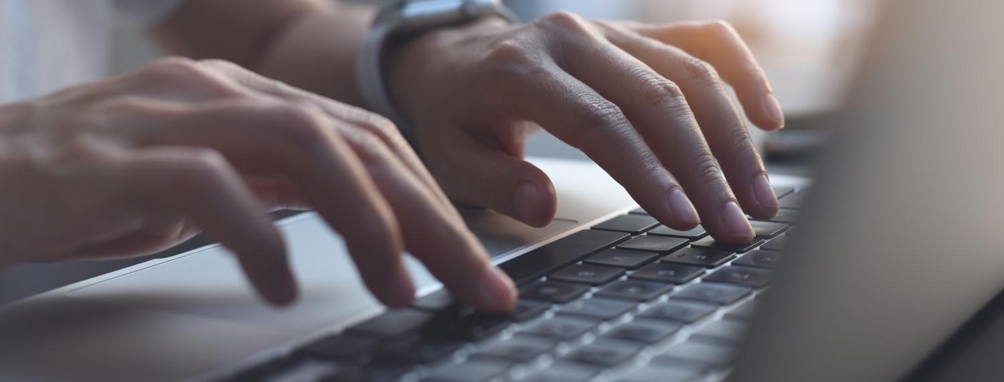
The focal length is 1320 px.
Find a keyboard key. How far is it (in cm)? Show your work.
Position in the image: (559, 255)
Opposite edges: (506, 273), (626, 233)
Size in pixels = √((626 − 506)² + (273 − 233)²) = 126 px
Physical size ≈ 4.7 cm
Depth = focal length × physical size ÷ size in pixels = 1320 × 4.7 ÷ 126 = 49.2 cm
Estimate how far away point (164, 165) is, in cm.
40.9
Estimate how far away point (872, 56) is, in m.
0.360
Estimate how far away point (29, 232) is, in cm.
44.0
